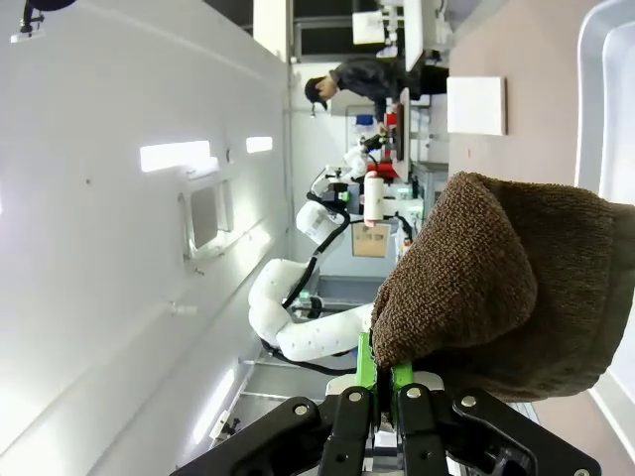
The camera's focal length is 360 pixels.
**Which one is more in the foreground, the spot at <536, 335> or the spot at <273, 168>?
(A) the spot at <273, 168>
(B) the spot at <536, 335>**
B

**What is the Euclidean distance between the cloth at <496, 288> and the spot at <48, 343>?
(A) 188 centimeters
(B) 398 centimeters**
A

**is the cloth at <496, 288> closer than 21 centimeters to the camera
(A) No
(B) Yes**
B

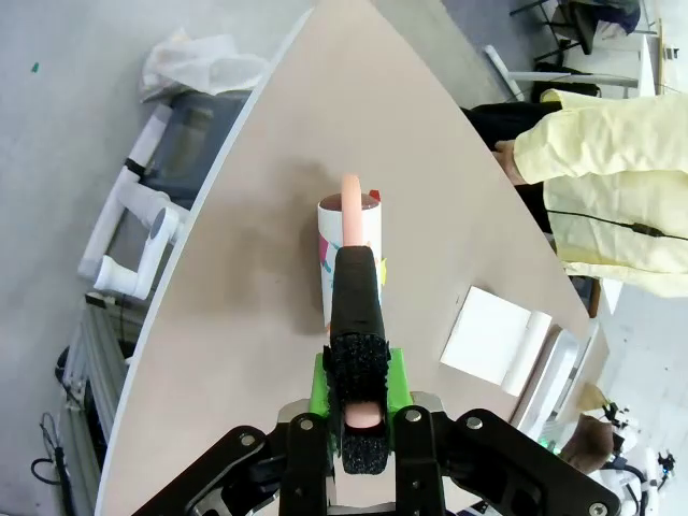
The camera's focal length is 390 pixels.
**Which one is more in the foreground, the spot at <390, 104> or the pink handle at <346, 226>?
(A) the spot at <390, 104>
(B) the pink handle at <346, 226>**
B

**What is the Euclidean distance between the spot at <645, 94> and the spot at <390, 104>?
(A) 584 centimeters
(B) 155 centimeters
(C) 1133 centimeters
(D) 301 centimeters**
B

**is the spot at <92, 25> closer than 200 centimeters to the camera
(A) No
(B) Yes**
B

